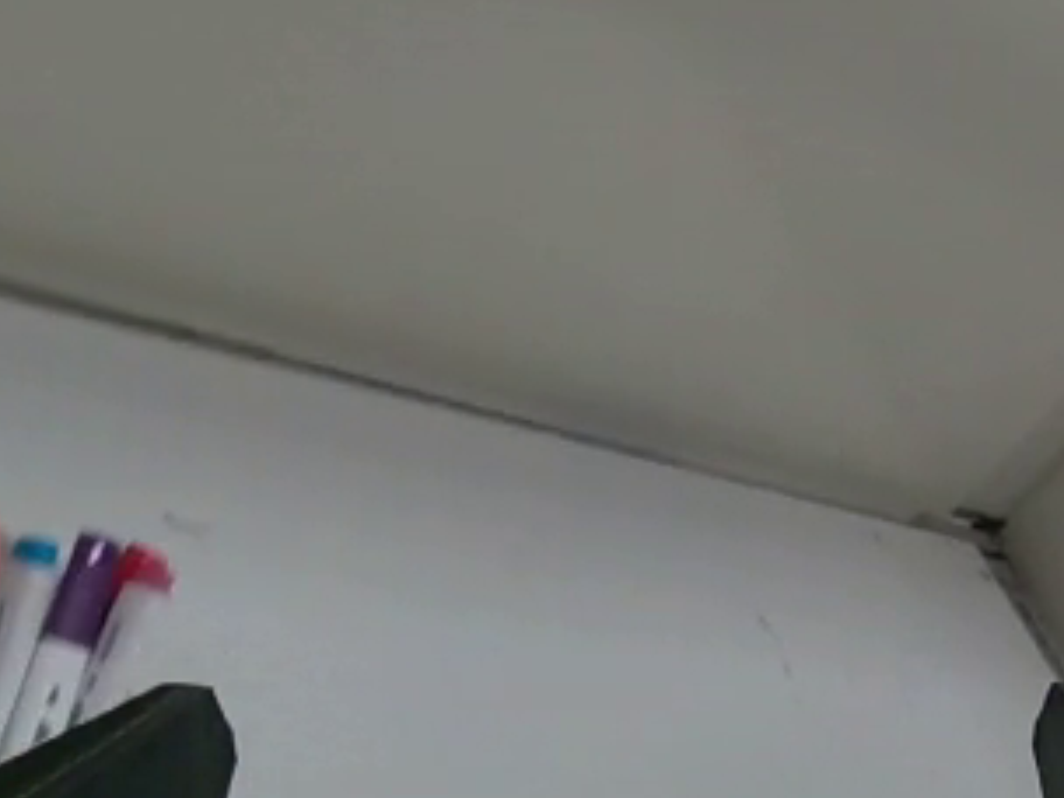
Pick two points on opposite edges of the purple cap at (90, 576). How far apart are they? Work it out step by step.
Physical span ≈ 2.8 cm
Edge pixels: (66, 639), (105, 541)
Apparent span = √((105 - 66)² + (639 - 541)²) = 105 px
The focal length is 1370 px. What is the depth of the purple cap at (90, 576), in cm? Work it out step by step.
Depth = focal length × physical span / apparent span = 1370 × 2.8 / 105 = 36.5 cm
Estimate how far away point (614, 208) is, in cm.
69.7
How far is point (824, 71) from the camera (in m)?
0.68
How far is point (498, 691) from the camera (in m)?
0.60
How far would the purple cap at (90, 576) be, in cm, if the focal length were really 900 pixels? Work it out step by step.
Depth = focal length × physical span / apparent span = 900 × 2.8 / 105 = 24.0 cm
